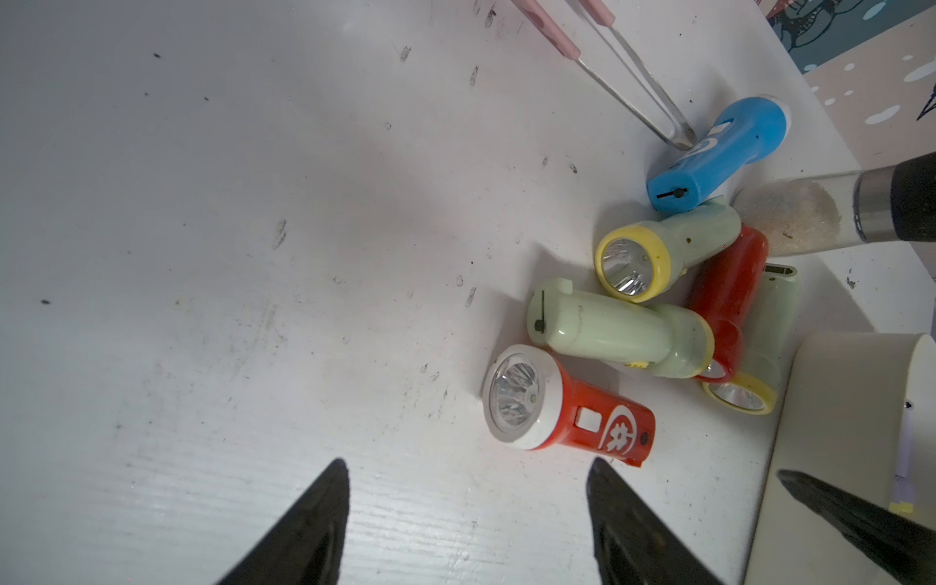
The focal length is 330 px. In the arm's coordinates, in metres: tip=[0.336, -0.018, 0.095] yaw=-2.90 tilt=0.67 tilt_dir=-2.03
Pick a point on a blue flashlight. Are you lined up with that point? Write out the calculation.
Blue flashlight: pixel (749, 130)
Spot straight below the gripper: (393, 395)
Gap right in the image ≈ 0.247 m
Gap up in the image ≈ 0.159 m
Image right, in the arm's axes = (cos(yaw), sin(yaw)) = (cos(-2.90), sin(-2.90)) = (-0.971, -0.239)
Image up, in the arm's axes = (-sin(yaw), cos(yaw)) = (0.239, -0.971)
Move = gap right * image right + gap up * image up = 0.247 * (-0.971, -0.239) + 0.159 * (0.239, -0.971) = (-0.202, -0.213) m
New position = tip + move = (0.336, -0.018) + (-0.202, -0.213) = (0.134, -0.231) m
Length of the move = sqrt((-0.202)^2 + (-0.213)^2) = 0.294 m
Lined up (within 0.02 m)? 0.294 >= 0.02, so no
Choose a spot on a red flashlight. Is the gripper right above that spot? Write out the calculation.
Red flashlight: pixel (729, 277)
Spot straight below the gripper: (393, 395)
Gap right in the image ≈ 0.243 m
Gap up in the image ≈ 0.060 m
Image right, in the arm's axes = (cos(yaw), sin(yaw)) = (cos(-2.90), sin(-2.90)) = (-0.971, -0.239)
Image up, in the arm's axes = (-sin(yaw), cos(yaw)) = (0.239, -0.971)
Move = gap right * image right + gap up * image up = 0.243 * (-0.971, -0.239) + 0.060 * (0.239, -0.971) = (-0.222, -0.116) m
New position = tip + move = (0.336, -0.018) + (-0.222, -0.116) = (0.114, -0.134) m
Length of the move = sqrt((-0.222)^2 + (-0.116)^2) = 0.250 m
Lined up (within 0.02 m)? 0.250 >= 0.02, so no
